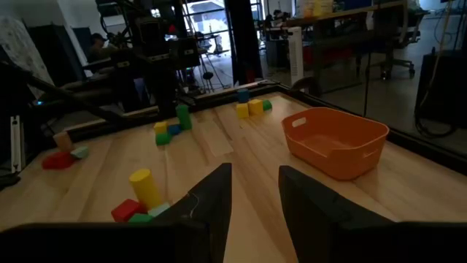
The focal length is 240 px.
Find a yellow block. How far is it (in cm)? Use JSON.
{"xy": [141, 181], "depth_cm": 32.4}
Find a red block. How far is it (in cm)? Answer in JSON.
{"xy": [130, 207], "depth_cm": 31.9}
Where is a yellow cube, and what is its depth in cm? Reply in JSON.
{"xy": [255, 104], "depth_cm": 63.9}
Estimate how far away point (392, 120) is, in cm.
229.7
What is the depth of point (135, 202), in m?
0.326
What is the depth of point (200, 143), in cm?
53.8
